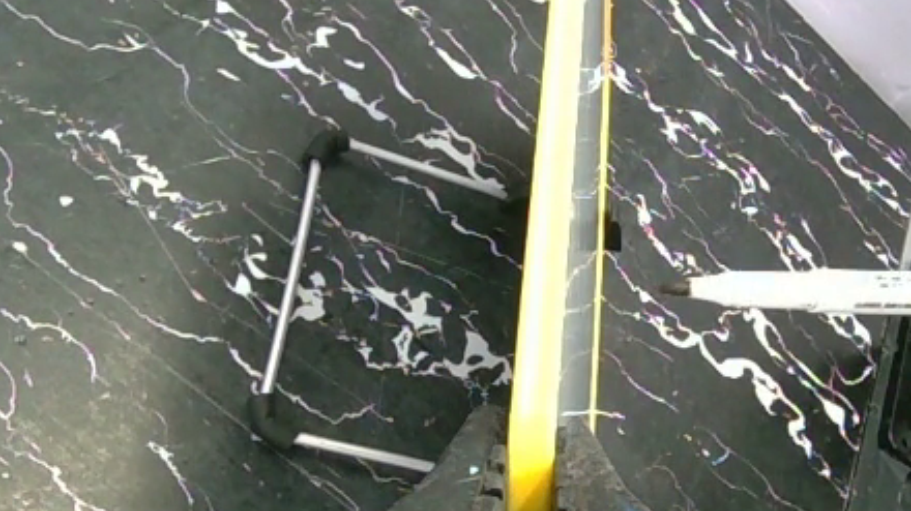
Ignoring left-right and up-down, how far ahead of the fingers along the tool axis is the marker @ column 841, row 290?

Something like 5.1 cm.

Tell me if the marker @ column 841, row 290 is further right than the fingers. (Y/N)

Y

